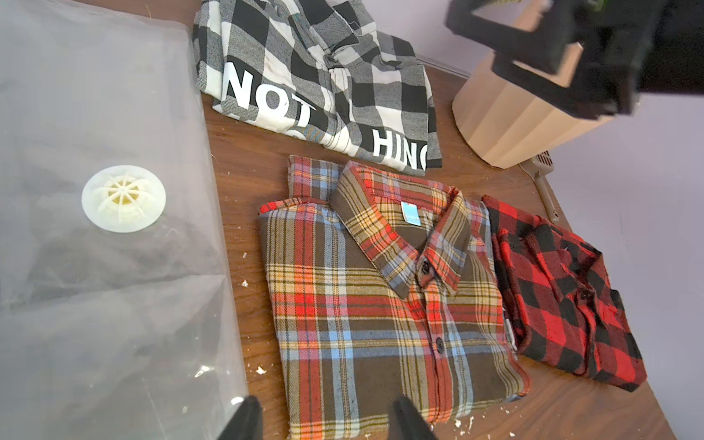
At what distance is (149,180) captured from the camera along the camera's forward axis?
9.28 inches

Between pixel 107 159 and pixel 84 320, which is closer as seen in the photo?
pixel 84 320

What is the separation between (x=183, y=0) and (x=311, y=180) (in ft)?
0.812

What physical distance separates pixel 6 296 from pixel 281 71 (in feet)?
0.889

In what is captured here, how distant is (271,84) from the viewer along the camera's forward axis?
0.974ft

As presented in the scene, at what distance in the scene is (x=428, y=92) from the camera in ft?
1.419

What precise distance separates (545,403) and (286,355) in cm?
34.9

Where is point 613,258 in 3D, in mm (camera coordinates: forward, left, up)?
(613, -468, -65)

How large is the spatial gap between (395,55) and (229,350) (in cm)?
40.7

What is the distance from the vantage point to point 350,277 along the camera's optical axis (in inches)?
10.82

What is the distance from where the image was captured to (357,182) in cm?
30.5

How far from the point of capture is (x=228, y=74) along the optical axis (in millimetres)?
273

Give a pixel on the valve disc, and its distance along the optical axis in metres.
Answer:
[124,198], 0.221 metres

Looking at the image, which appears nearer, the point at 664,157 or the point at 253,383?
the point at 253,383

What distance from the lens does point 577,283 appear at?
477 mm

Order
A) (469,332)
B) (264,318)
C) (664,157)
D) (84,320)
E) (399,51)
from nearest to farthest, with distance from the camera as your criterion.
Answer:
(84,320) → (264,318) → (469,332) → (399,51) → (664,157)

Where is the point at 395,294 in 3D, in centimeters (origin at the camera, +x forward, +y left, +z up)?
(29.3, -3.8, -6.5)

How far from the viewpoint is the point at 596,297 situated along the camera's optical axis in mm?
484
